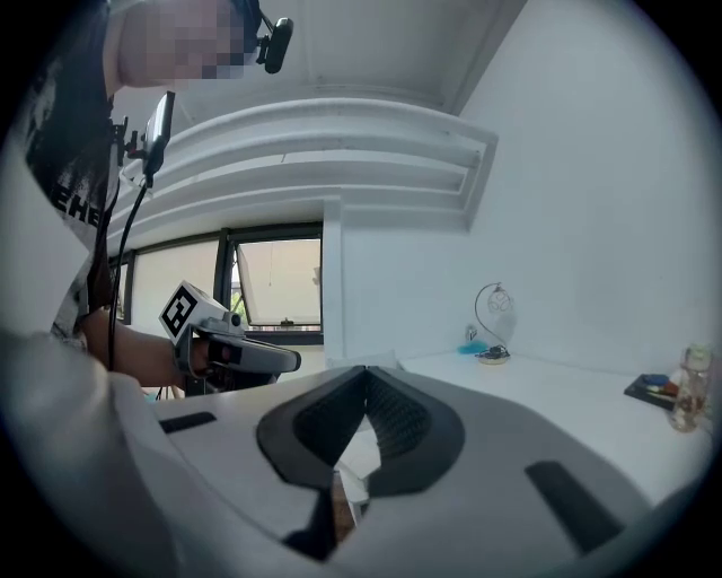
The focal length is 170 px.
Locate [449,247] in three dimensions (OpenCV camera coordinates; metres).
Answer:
(0.592, -0.258, 1.079)

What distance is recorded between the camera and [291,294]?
142.2 cm

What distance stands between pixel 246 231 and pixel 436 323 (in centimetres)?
159.4

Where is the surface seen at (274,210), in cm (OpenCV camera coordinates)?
(-62.8, -53.4, 107.7)

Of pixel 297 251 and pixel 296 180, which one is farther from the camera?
pixel 297 251

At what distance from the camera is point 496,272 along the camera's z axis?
868mm

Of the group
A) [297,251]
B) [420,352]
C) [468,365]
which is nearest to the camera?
[468,365]

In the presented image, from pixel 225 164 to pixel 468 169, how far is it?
1648mm

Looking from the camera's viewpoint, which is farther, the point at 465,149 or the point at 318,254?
the point at 318,254

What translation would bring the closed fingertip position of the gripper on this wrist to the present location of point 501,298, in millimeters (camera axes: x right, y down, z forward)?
(681, 11, 590)

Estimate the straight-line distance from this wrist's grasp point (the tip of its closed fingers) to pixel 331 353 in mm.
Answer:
879

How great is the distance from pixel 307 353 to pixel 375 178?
1.36m

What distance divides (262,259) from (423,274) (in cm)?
130.9

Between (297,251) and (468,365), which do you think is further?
(297,251)

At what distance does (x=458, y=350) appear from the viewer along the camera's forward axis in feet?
3.15

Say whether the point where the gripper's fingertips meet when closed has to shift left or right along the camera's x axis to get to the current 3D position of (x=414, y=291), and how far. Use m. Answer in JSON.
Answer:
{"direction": "right", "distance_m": 0.324}

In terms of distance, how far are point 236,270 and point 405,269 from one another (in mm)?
1416

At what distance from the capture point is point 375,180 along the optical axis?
1085 millimetres

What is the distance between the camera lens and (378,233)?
1.05 m

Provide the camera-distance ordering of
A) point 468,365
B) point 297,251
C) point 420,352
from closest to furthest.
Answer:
point 468,365 → point 420,352 → point 297,251

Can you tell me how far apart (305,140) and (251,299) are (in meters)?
1.35

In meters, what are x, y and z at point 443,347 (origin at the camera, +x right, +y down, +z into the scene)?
(0.516, 0.394, 0.994)

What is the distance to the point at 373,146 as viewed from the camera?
826 millimetres

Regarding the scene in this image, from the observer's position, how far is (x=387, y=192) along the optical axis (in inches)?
43.31

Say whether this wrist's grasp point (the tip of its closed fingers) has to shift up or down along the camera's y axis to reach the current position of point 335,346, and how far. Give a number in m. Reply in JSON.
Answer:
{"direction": "down", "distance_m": 0.284}

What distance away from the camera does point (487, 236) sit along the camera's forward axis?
0.92 metres

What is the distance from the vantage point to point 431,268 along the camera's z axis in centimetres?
105.1
